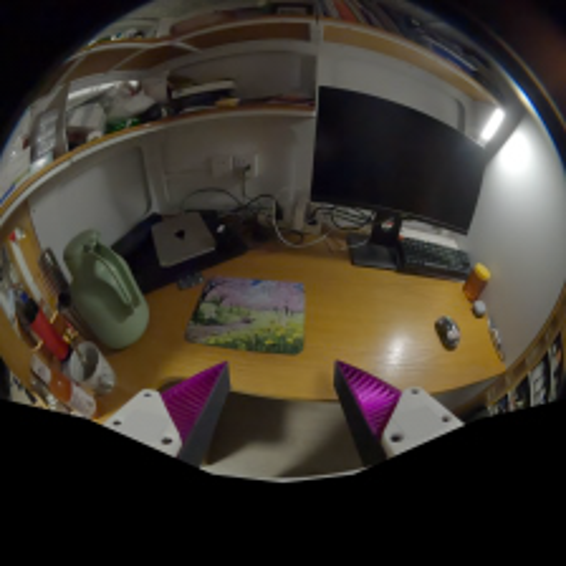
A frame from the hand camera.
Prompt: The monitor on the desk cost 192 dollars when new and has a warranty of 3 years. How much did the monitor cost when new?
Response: 192 dollars

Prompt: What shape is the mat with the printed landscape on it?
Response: Rectangular with rounded corners

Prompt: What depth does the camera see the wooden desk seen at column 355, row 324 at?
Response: 506 mm

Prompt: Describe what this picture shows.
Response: A fisheye view shows an open two-fingered gripper in front of a wooden desk with a monitor, a keyboard, a mouse, a printed mat, a green jug and shelves above.

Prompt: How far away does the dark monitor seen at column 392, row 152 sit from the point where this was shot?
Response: 447 mm

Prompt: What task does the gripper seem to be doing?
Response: The open, empty gripper is facing the desk and may be about to pick something up, but no particular task is clear.

